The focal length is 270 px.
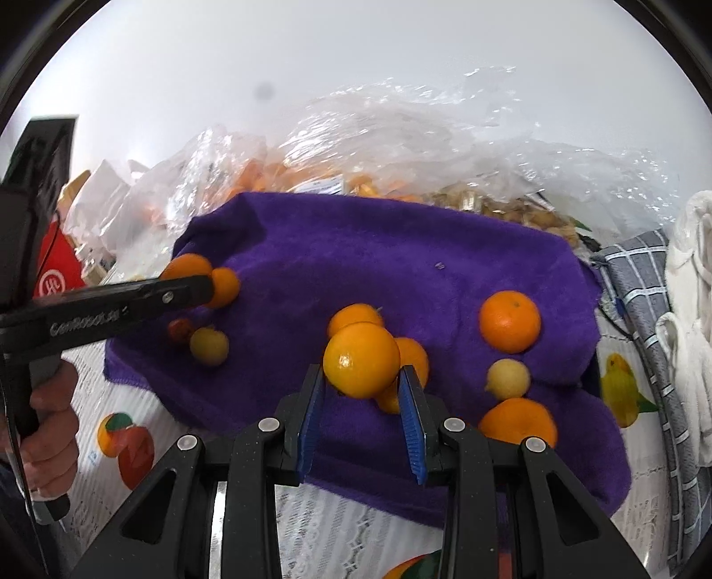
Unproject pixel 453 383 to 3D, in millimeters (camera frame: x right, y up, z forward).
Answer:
(54, -47, 150)

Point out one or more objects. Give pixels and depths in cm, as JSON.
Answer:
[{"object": "tangerine", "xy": [510, 322], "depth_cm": 14.5}, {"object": "mandarin", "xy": [362, 359], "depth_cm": 10.7}]

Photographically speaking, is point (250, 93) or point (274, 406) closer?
point (274, 406)

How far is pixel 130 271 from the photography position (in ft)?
0.853

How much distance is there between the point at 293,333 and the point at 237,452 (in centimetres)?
12.1

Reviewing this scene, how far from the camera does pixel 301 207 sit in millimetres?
247

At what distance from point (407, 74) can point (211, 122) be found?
0.309 metres

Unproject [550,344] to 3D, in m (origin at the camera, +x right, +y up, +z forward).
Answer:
(0.123, -0.027, 0.146)

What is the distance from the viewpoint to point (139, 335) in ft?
0.511

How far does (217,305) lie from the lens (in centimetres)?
18.7

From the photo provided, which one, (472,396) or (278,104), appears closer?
(472,396)

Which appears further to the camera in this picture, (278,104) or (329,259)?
(278,104)

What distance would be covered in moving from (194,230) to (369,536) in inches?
10.34

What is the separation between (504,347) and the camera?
0.150 metres

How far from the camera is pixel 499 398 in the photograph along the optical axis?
13.2cm

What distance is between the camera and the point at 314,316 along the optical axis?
7.45 inches

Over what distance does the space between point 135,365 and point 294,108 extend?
0.335 meters

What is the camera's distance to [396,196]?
0.231m
